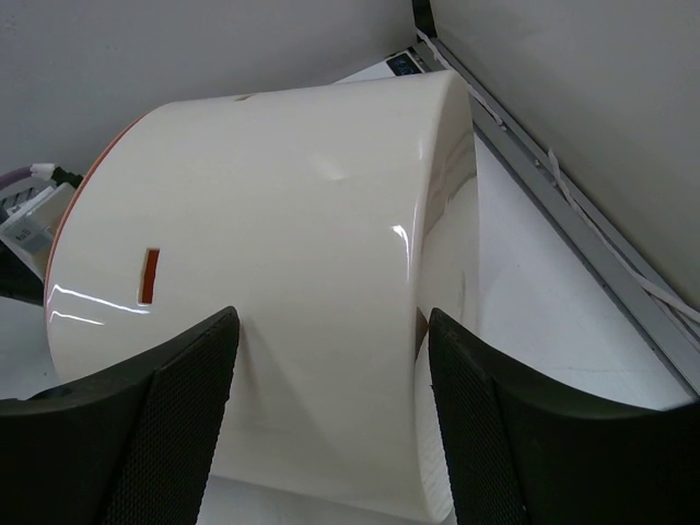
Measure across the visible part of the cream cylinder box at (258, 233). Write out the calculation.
Actual size ≈ 16.9 cm
Edge pixels: (241, 479), (269, 93)
Size in the image = √((269 − 241)² + (479 − 93)²) = 387 px
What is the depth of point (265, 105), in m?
0.188
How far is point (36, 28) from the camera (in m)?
0.601
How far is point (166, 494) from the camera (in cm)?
9.2
